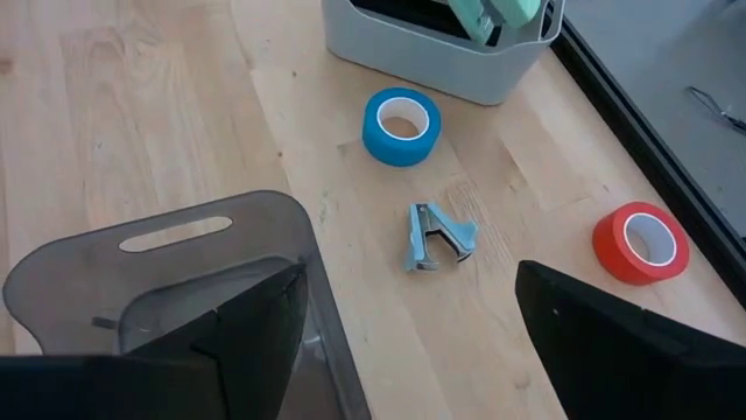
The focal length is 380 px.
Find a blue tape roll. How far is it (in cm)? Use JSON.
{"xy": [400, 103], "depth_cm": 31.2}
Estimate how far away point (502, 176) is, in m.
0.320
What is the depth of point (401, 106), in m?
0.309
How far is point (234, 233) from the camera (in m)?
0.224
